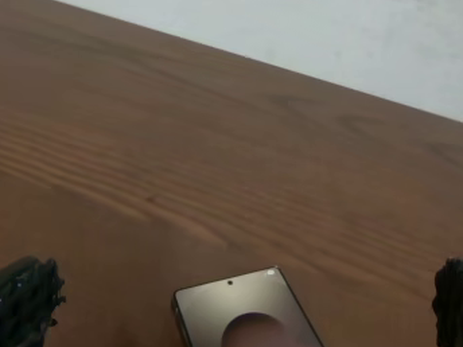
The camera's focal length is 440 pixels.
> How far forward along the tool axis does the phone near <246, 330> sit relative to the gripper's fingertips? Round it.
Roughly 11 cm.
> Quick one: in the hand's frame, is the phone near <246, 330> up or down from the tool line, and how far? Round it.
15 cm down.
